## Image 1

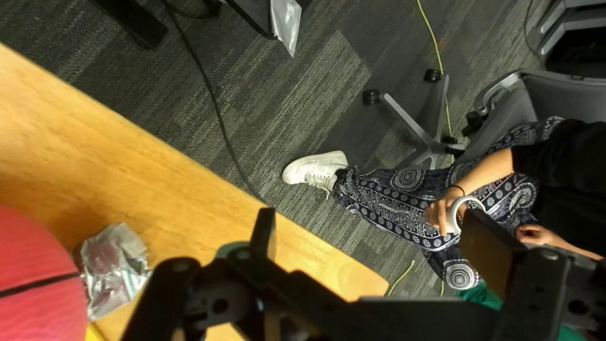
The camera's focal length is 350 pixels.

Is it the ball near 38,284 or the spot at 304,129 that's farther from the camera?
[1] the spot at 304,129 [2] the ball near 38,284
1

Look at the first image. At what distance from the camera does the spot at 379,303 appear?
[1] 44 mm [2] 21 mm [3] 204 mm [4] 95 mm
4

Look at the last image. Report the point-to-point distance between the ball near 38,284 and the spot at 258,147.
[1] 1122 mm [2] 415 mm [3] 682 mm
1

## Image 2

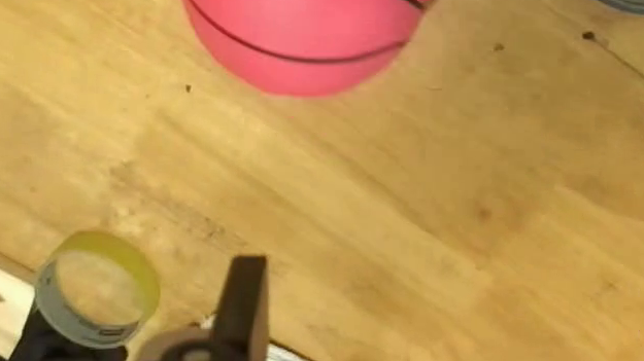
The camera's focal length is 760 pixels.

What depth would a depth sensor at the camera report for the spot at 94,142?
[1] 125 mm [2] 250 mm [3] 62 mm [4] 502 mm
4

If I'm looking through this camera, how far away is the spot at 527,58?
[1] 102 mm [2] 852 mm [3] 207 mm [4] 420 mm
4

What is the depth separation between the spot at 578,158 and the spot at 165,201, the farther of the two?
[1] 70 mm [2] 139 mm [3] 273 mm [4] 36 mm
1

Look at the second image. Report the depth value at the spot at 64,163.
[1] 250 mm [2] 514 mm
2

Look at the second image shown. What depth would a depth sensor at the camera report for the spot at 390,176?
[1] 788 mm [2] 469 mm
2

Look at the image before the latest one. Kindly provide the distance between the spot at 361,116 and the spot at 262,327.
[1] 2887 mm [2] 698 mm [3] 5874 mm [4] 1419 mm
4

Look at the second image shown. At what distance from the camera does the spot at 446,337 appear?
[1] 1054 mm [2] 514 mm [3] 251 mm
2

